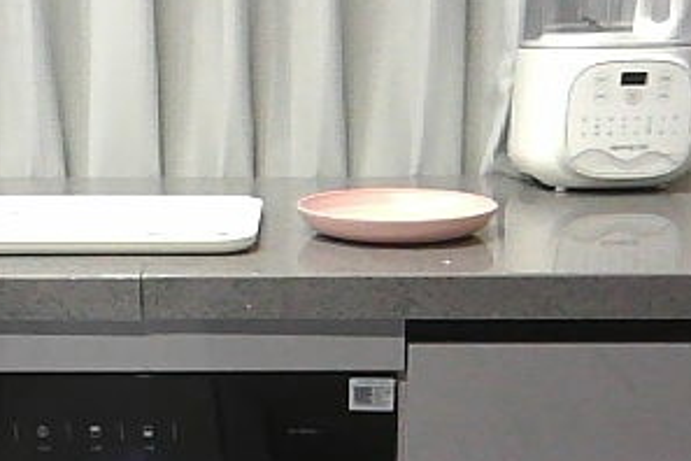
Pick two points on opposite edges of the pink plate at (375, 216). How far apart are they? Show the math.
Real size ≈ 17.1 cm
Endpoints: (305, 216), (489, 216)
Apparent size = 489 - 305 = 184 px
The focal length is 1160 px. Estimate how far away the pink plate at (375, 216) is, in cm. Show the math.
Distance = focal length · real size / apparent size = 1160 · 17.1 / 184 = 107.8 cm
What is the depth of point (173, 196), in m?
1.309
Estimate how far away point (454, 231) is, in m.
1.072
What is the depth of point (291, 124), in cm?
156.9
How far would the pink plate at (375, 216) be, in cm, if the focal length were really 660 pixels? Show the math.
Distance = focal length · real size / apparent size = 660 · 17.1 / 184 = 61.3 cm
